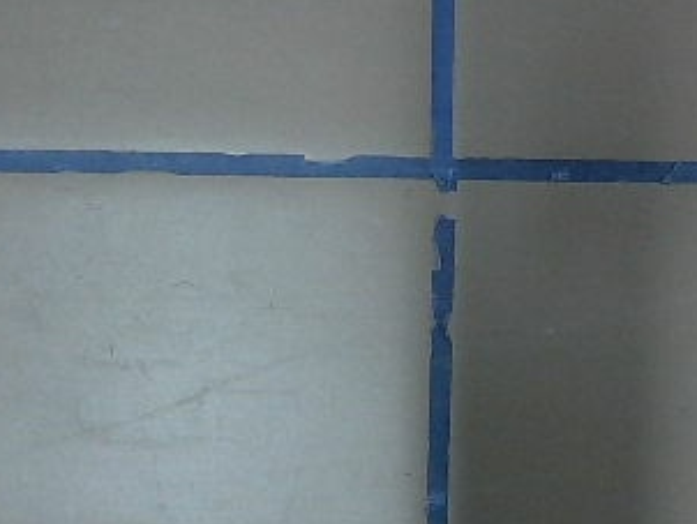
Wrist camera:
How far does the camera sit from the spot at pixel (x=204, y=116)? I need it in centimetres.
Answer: approximately 49 centimetres
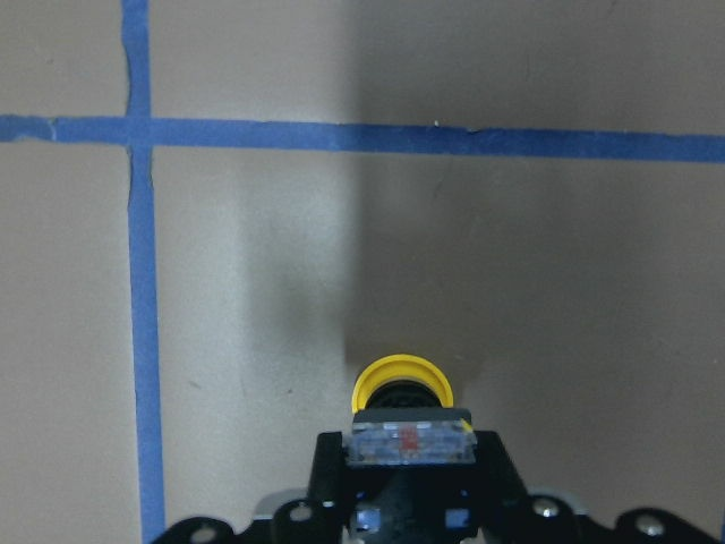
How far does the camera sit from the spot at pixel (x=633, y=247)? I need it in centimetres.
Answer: approximately 20 centimetres
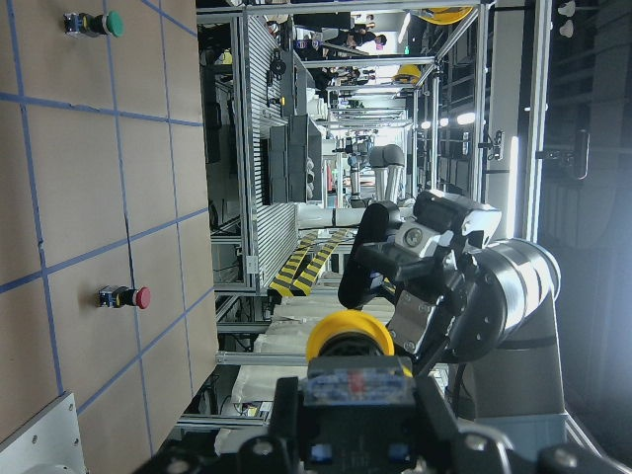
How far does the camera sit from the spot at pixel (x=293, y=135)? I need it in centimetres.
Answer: approximately 226 centimetres
